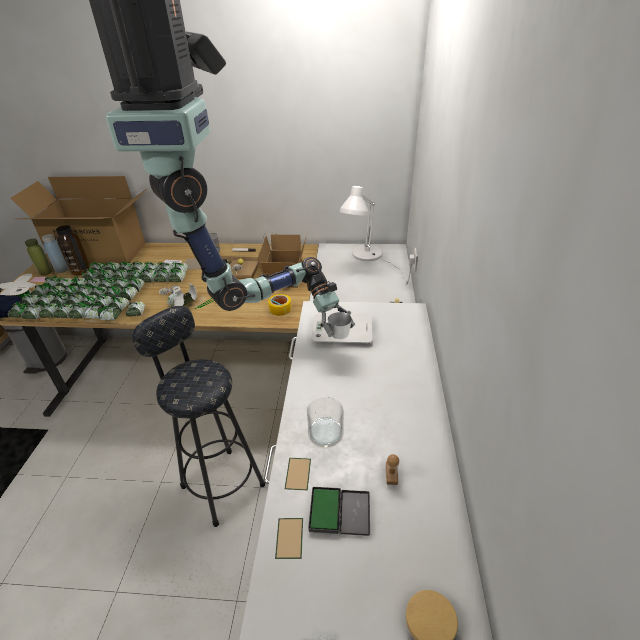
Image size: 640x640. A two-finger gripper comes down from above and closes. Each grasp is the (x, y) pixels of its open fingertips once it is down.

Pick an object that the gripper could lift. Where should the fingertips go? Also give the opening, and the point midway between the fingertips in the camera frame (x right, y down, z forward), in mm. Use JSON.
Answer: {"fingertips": [[382, 464], [402, 466]], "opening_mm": 51, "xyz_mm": [185, 370, 1113]}

